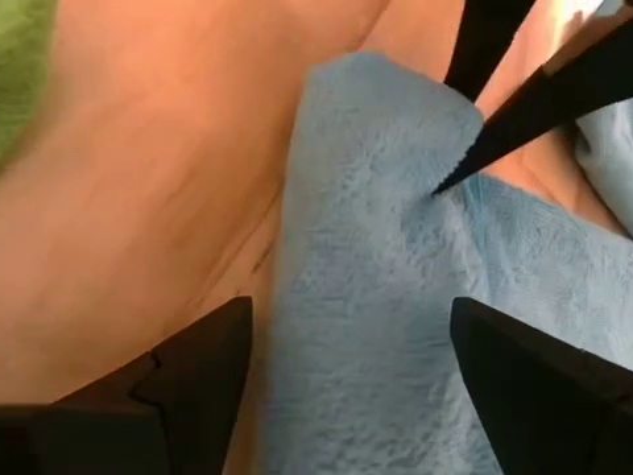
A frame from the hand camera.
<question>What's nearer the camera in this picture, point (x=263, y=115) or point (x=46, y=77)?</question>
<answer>Point (x=46, y=77), by the look of it.</answer>
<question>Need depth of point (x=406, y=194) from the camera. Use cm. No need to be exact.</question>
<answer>14 centimeters.</answer>
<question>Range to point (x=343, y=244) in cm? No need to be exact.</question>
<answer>Roughly 12 centimeters.</answer>
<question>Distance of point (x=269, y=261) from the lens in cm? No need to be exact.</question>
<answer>Looks like 12 centimeters.</answer>
